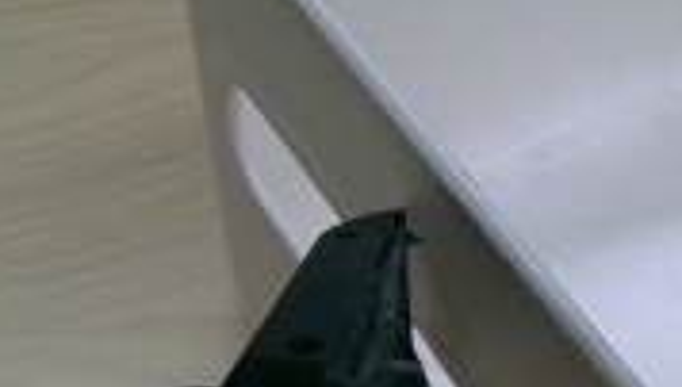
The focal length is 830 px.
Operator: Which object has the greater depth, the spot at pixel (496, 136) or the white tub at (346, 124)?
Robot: the spot at pixel (496, 136)
